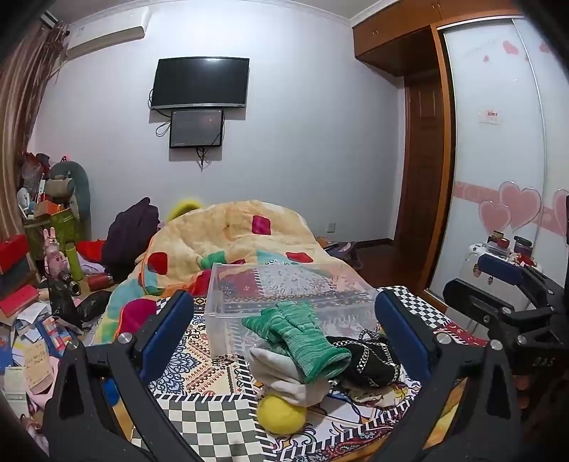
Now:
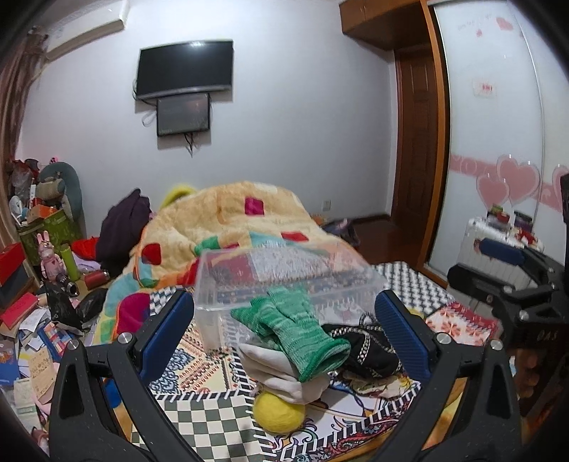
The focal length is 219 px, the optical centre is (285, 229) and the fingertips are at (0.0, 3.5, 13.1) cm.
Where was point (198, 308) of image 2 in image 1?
[208, 316]
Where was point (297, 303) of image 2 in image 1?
[304, 315]
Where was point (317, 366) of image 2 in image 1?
[321, 370]
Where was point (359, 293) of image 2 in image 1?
[359, 313]
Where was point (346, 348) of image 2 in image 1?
[348, 356]
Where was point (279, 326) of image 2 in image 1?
[288, 334]
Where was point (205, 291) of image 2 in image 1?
[214, 302]
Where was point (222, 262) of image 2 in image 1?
[228, 276]
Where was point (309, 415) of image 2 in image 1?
[309, 420]
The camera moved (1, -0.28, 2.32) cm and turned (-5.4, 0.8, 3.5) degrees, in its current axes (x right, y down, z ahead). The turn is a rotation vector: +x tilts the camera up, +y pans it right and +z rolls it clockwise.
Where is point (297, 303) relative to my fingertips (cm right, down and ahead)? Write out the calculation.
In image 1: (304, 315)
Lens distortion: too large to triangulate
Depth ≈ 20.1 cm
Right of the camera ≈ 1.1 cm
Down from the camera ≈ 7.0 cm
From the fingertips = (right, down, depth) - fingertips = (1.1, 7.0, 20.1) - (0.0, 3.5, 13.1) = (1.1, 3.5, 7.0) cm
Would closing now pinch that exact spot? no
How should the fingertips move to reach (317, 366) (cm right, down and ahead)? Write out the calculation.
In image 1: (321, 370)
Lens distortion: too large to triangulate
Depth ≈ 14.1 cm
Right of the camera ≈ 2.4 cm
Down from the camera ≈ 10.4 cm
From the fingertips = (right, down, depth) - fingertips = (2.4, 10.4, 14.1) - (0.0, 3.5, 13.1) = (2.4, 6.9, 1.0) cm
Would closing now pinch that exact spot? no
